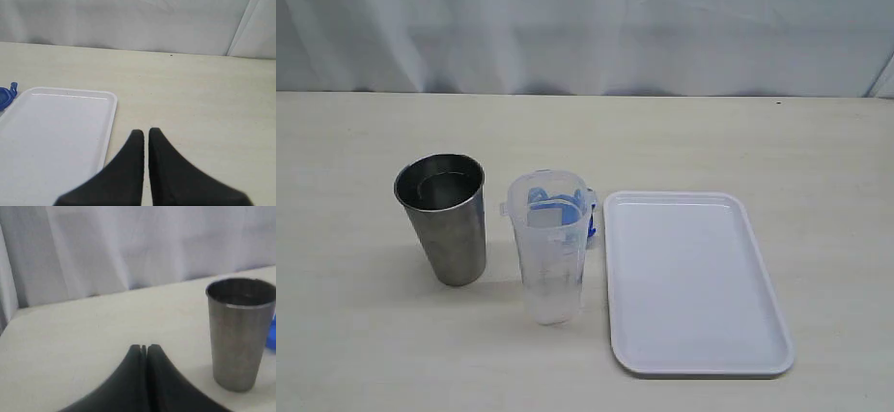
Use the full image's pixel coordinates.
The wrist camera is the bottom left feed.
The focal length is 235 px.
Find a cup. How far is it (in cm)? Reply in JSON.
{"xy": [239, 331], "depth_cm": 28.6}
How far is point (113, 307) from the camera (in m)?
0.638
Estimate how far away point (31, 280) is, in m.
0.642
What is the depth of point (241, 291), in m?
0.335
